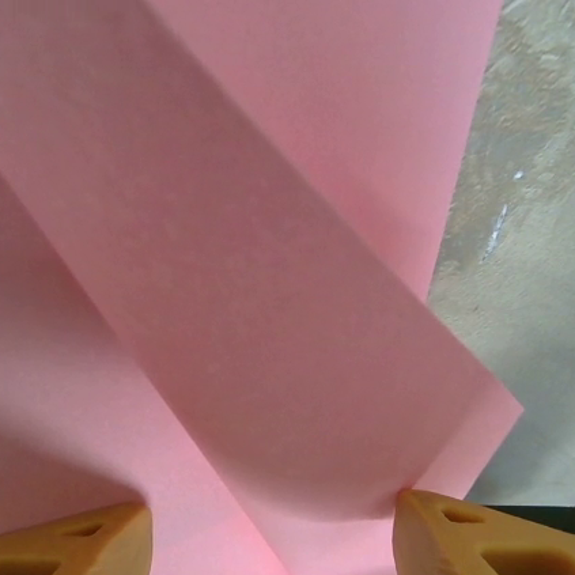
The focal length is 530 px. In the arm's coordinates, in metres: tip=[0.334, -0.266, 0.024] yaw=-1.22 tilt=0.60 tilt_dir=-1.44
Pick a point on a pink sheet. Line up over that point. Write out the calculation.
Pink sheet: at (290, 354)
Going straight down, the gripper lands at: (255, 505)
Offset right in the picture: about 0.006 m
Offset up in the picture: about 0.033 m
Picture right, in the arm's axes = (cos(yaw), sin(yaw)) = (cos(-1.22), sin(-1.22)) = (0.344, -0.939)
Picture up, in the arm's axes = (-sin(yaw), cos(yaw)) = (0.939, 0.344)
Move = offset right * picture right + offset up * picture up = 0.006 * (0.344, -0.939) + 0.033 * (0.939, 0.344) = (0.033, 0.006) m
New position = tip + move = (0.334, -0.266) + (0.033, 0.006) = (0.367, -0.260) m
Length of the move = sqrt(0.033^2 + 0.006^2) = 0.034 m
Lined up before the move (within 0.02 m)? 0.034 >= 0.02, so no
